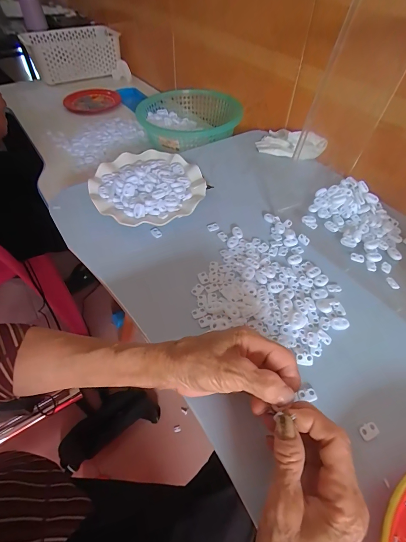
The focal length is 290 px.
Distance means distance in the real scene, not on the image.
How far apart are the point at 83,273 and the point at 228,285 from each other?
107.1cm

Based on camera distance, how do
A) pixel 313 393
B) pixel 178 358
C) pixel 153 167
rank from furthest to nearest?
pixel 153 167
pixel 313 393
pixel 178 358

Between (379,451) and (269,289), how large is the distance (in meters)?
0.196

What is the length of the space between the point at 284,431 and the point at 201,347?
0.088 m

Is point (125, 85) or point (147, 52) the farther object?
point (125, 85)

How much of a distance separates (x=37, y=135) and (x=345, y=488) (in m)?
1.129

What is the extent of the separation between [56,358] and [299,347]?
0.834ft

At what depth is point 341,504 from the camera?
0.190m

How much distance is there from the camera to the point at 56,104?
0.931 m

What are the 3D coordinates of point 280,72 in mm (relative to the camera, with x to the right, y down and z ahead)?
(159, -409, 603)

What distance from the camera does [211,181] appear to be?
0.533 m

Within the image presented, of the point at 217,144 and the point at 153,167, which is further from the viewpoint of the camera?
the point at 217,144

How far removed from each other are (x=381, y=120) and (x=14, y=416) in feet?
3.299

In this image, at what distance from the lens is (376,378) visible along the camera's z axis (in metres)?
0.319

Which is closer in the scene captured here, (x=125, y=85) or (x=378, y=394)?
(x=378, y=394)

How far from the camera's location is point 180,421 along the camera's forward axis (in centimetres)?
93.9

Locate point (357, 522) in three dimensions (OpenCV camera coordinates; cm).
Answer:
(9.8, 16.0, 18.6)

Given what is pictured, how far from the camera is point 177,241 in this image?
1.429 ft

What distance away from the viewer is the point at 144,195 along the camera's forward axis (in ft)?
1.511

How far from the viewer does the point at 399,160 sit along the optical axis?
17.89 inches

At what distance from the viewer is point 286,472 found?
203 millimetres

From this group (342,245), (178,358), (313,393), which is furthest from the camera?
(342,245)

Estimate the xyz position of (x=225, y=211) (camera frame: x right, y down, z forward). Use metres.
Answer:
(0.037, -0.096, 0.476)
